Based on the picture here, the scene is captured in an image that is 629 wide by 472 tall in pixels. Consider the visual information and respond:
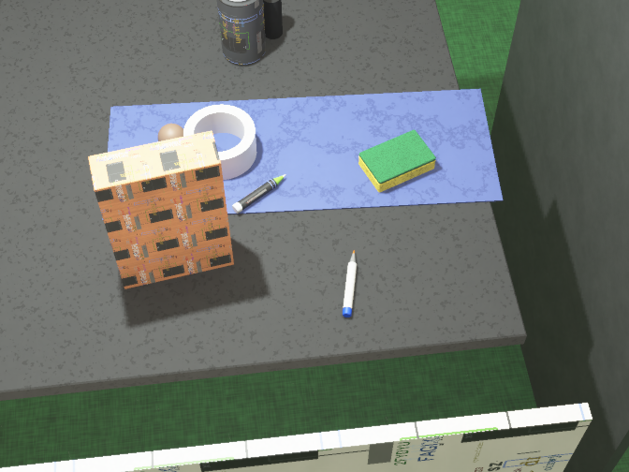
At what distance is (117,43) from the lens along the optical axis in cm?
165.6

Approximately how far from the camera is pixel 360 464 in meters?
1.185

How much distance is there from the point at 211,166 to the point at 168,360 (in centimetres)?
28.2

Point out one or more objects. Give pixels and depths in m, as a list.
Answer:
- sponge (397, 160): 1.480 m
- box (164, 208): 1.265 m
- marker (349, 287): 1.380 m

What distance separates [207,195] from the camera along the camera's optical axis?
4.156 ft

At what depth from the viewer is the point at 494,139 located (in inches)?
91.55

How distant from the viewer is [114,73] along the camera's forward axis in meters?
1.619

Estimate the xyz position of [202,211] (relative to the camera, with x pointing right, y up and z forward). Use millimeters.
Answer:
(-144, 32, 1292)

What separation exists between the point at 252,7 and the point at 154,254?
1.420 feet

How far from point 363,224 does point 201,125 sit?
0.289 meters

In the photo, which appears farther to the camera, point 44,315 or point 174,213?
point 44,315

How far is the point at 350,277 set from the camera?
138.8cm

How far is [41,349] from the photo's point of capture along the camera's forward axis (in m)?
1.340

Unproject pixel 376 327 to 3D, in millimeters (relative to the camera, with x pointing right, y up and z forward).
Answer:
(84, -123, 1359)

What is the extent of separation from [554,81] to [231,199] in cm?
71.7

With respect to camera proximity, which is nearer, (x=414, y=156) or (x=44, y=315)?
(x=44, y=315)

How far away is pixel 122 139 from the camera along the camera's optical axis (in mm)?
1539

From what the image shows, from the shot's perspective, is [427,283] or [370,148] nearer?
[427,283]
